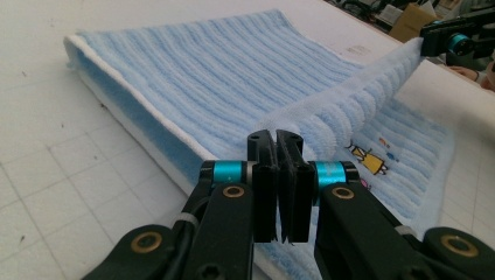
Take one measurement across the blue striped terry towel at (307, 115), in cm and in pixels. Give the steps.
Actual span: about 34.6 cm
Endpoints: (80, 73), (452, 142)
Apparent span = sqrt((452 - 80)^2 + (142 - 73)^2) = 378 px
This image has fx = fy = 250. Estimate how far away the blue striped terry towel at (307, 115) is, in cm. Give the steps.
Depth = focal length * actual span / apparent span = 250 * 34.6 / 378 = 22.9 cm
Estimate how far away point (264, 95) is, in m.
0.222
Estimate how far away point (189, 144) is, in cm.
13.1
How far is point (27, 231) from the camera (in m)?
0.109
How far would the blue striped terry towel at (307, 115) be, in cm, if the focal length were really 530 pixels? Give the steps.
Depth = focal length * actual span / apparent span = 530 * 34.6 / 378 = 48.5 cm
